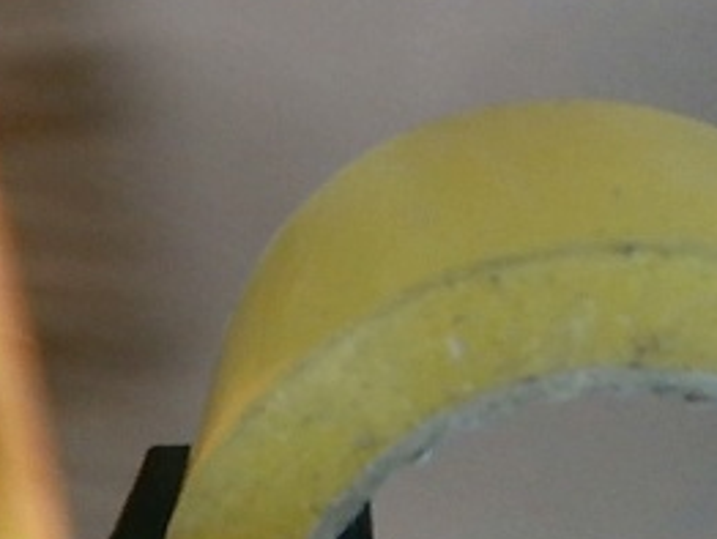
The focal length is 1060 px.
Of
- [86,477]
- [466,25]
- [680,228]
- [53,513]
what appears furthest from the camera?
[86,477]

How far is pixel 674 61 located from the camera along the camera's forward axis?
1.133 feet

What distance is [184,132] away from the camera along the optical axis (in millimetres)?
340

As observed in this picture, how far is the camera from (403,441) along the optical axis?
0.118 m

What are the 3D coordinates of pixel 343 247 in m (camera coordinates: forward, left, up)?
(0.130, 0.002, 0.003)

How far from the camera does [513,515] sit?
1.346 ft

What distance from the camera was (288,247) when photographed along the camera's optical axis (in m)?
0.147

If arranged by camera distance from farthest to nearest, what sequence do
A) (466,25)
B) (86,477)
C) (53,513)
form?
(86,477)
(466,25)
(53,513)

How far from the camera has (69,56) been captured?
326 millimetres

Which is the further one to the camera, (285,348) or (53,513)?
(53,513)

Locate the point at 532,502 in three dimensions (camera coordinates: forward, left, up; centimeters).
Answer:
(40.9, -6.4, -8.5)

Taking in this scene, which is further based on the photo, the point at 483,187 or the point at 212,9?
the point at 212,9

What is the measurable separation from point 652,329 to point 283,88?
243mm

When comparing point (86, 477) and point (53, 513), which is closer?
point (53, 513)

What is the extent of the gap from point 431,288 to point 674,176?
3.3 cm

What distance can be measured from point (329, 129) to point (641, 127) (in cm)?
21.7

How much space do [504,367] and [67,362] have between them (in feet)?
0.919

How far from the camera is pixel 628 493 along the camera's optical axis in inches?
16.18

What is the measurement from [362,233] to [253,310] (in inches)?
0.83

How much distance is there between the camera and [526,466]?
15.83 inches

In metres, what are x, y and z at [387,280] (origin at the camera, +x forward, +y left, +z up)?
(0.115, -0.003, -0.001)

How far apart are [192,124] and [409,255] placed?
0.234 metres

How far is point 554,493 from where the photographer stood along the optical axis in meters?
0.408
